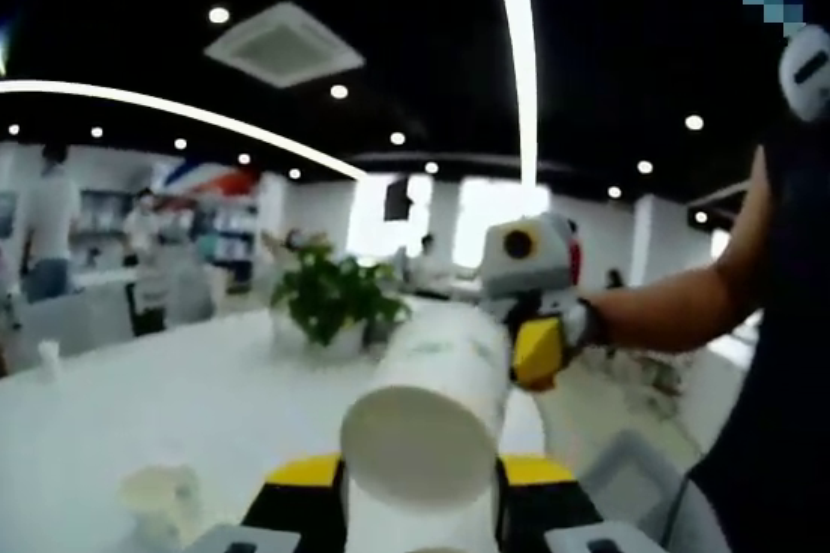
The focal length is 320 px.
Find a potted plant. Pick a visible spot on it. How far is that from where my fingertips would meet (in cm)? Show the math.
Where the fingertips would meet: pixel (403, 442), depth ≈ 12.4 cm
Potted plant: pixel (340, 302), depth ≈ 78.3 cm
Ahead = object depth − fingertip depth = 78.3 − 12.4 = 65.9 cm
Right of the fingertips ≈ -16.9 cm
Down from the fingertips ≈ -9.2 cm
Straight-line distance = √(ahead² + right² + down²) = √(65.9² + (-16.9)² + (-9.2)²) = 68.7 cm
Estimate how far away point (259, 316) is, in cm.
122.1
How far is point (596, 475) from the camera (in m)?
0.35
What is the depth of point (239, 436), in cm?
46.4
